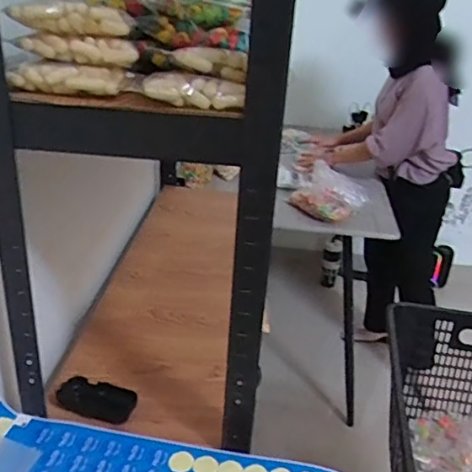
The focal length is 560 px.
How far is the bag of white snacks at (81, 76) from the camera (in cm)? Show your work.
Endpoints: (5, 72), (140, 88)
Physical size ≈ 13.5 cm
Size in pixels = √((140 - 5)² + (88 - 72)²) = 136 px
Distance from the camera = focal length × physical size / size in pixels = 560 × 13.5 / 136 = 55.6 cm
